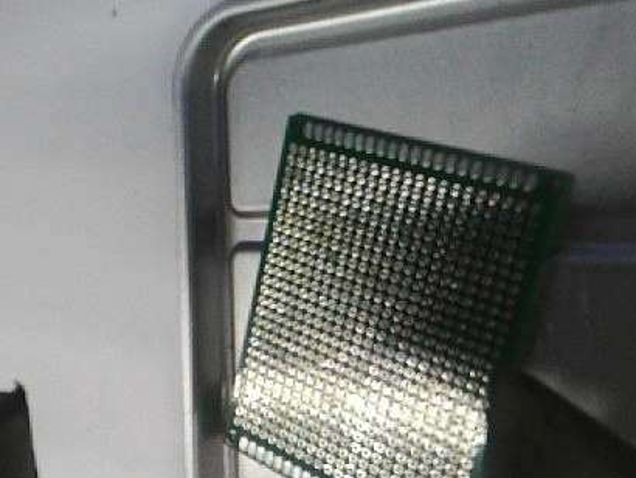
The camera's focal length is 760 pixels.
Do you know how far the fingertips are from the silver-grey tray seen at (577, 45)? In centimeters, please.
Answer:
roughly 8.6 cm
